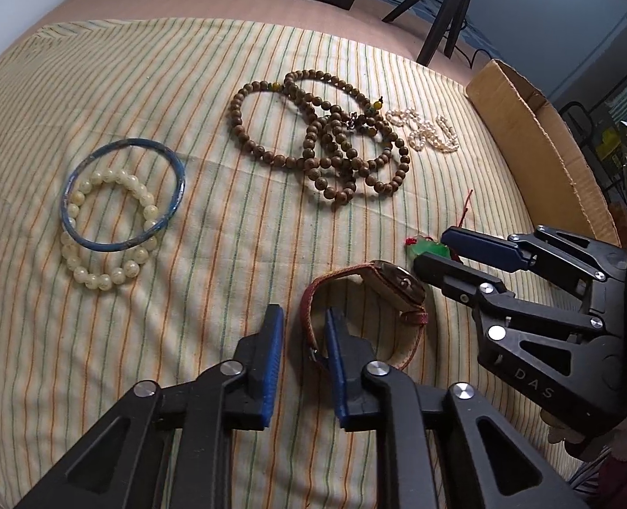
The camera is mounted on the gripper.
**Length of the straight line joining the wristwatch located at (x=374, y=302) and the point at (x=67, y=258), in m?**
0.155 metres.

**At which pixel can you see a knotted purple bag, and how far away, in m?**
I don't see a knotted purple bag.

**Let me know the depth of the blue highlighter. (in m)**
I can't tell, because I don't see any blue highlighter.

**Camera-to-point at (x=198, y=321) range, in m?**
0.112 metres.

